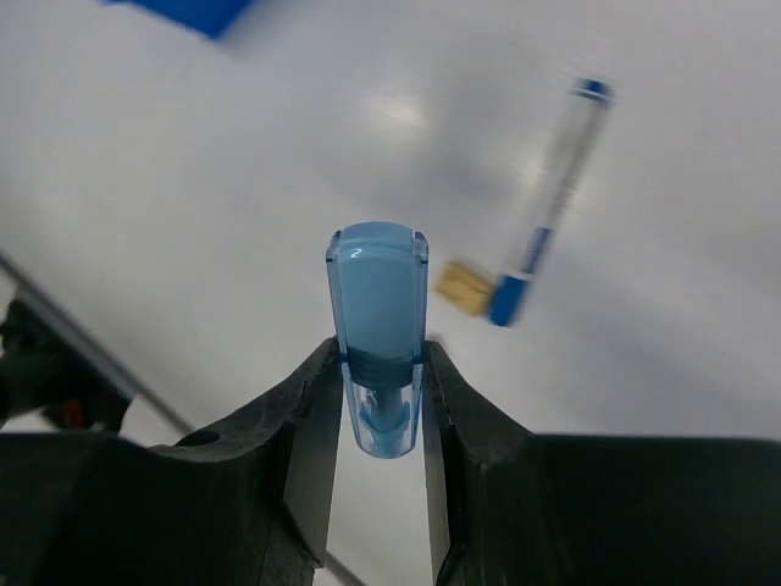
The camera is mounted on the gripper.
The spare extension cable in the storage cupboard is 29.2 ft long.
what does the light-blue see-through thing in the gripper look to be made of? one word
Plastic
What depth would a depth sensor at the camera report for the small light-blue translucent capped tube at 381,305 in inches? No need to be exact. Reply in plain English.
Relative to the camera, the small light-blue translucent capped tube at 381,305 sits at a depth of 5 inches.
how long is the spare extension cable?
The spare extension cable is 29.2 ft long.
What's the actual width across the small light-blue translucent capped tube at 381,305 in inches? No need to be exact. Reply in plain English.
A grasp on the small light-blue translucent capped tube at 381,305 requires a jaw opening of about 1 inch.
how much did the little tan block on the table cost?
Can't tell the price of the tan block from a photo.
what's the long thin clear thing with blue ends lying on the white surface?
a pen
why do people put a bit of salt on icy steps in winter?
Salt lowers the freezing point of water, so the ice melts and the steps get less slippery.
